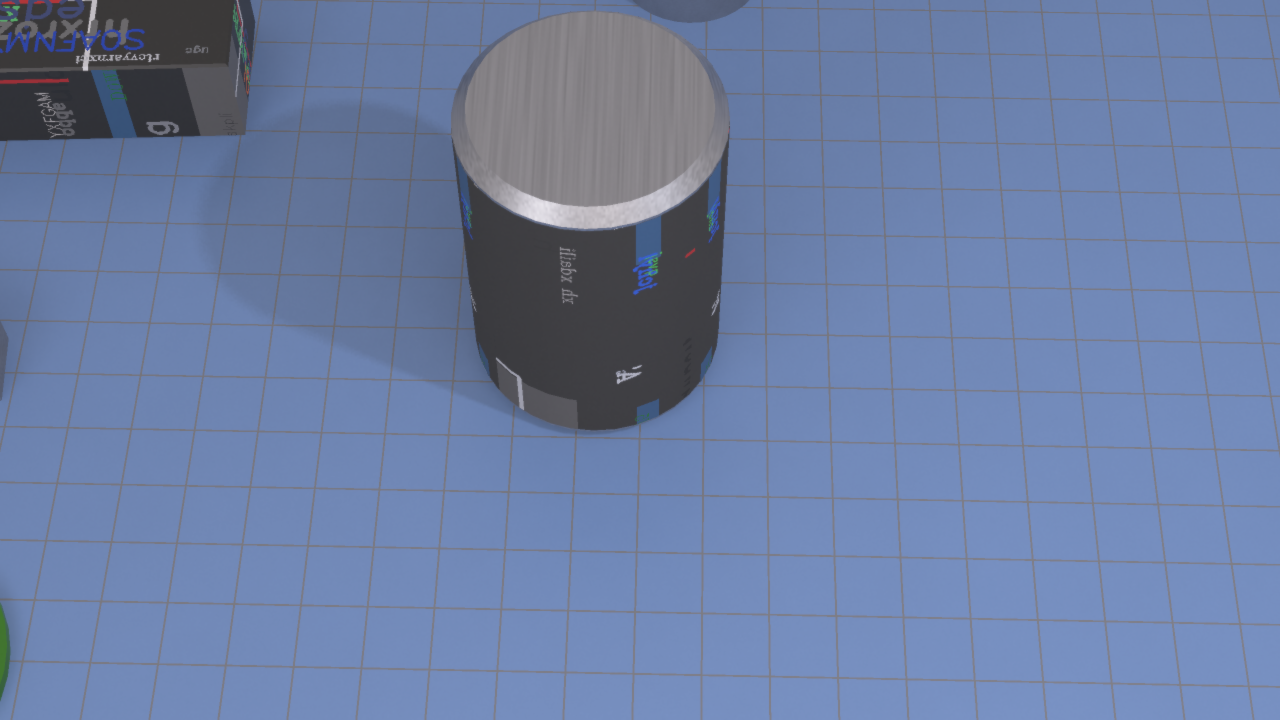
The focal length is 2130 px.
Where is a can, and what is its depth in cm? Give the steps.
Position in the image: (593, 215)
Edges: (462, 221), (724, 221)
Apparent size = 724 - 462 = 262 px
Real size ≈ 7.1 cm
Distance from the camera = focal length · real size / apparent size = 2130 · 7.1 / 262 = 57.7 cm
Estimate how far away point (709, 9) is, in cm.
71.7
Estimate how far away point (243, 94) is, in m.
0.69
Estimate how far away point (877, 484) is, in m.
0.63
